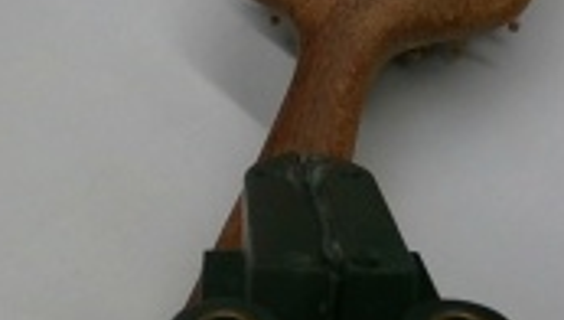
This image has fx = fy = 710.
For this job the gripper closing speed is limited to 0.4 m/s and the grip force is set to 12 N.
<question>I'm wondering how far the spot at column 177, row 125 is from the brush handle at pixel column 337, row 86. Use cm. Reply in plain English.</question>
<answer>The distance is about 5.3 cm.</answer>
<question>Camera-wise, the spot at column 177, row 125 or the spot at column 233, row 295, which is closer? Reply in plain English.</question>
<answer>The nearer one is the spot at column 233, row 295.</answer>
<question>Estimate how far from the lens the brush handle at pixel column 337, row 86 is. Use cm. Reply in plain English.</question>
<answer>Close to 15.7 cm.</answer>
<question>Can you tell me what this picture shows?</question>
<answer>A dark gripper is at the bottom of the view, with a brown, wooden-looking handle that widens toward the top, over a plain pale grey surface.</answer>
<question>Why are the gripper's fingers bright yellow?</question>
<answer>They aren't yellow; they're dark, nearly black.</answer>
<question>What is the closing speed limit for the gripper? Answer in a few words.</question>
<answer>0.4 m/s</answer>
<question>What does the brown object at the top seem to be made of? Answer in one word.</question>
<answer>Wood</answer>
